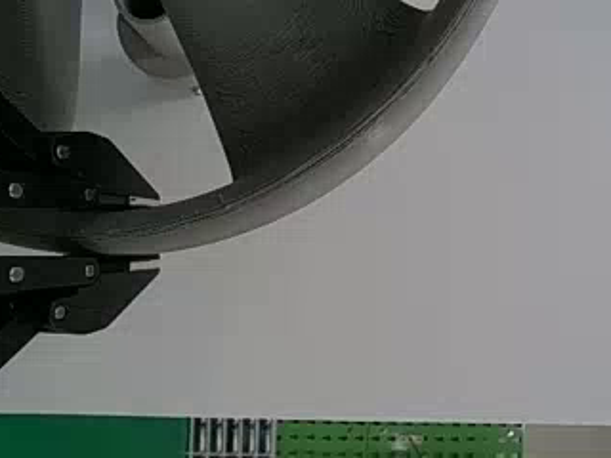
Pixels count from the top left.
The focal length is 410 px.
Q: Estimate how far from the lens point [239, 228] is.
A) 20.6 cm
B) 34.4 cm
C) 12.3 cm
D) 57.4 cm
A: C) 12.3 cm
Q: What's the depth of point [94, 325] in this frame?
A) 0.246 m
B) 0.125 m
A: B) 0.125 m
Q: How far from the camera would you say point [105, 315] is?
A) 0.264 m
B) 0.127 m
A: B) 0.127 m
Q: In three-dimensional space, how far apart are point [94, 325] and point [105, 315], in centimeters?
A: 0.4 cm.
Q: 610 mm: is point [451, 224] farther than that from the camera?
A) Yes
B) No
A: B) No
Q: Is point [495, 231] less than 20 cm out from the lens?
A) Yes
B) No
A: B) No
